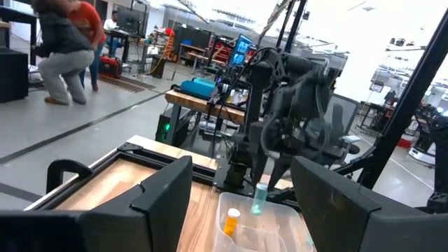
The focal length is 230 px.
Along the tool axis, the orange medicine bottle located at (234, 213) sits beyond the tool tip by 315 millimeters.
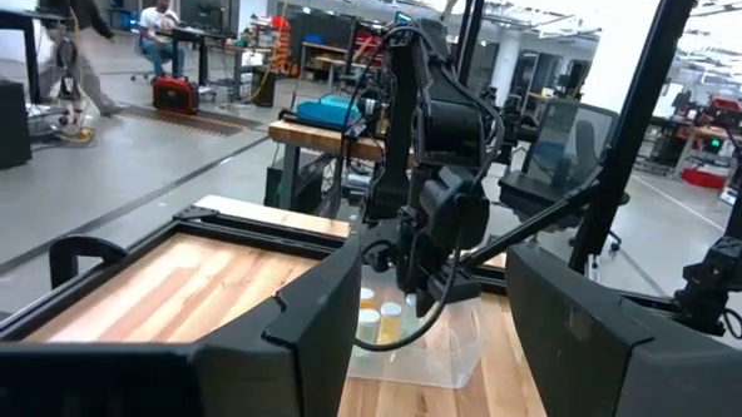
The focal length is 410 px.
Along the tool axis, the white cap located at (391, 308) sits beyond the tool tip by 344 millimeters.
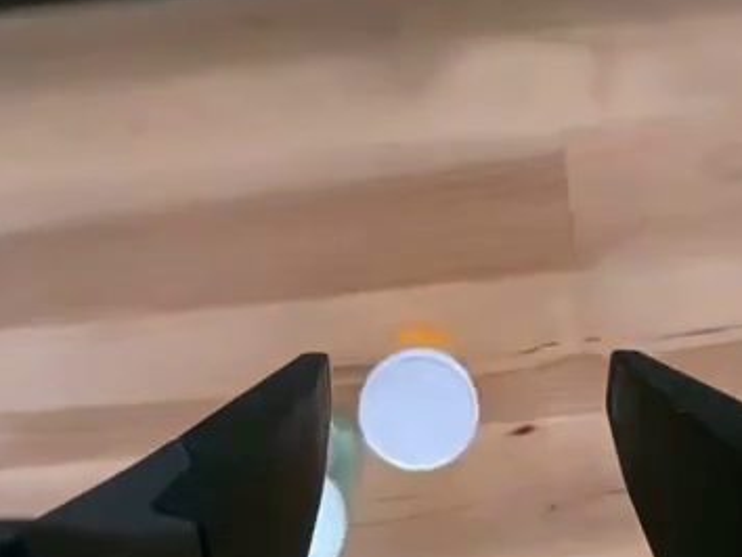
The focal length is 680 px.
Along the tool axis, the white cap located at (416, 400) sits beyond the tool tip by 32 millimeters.
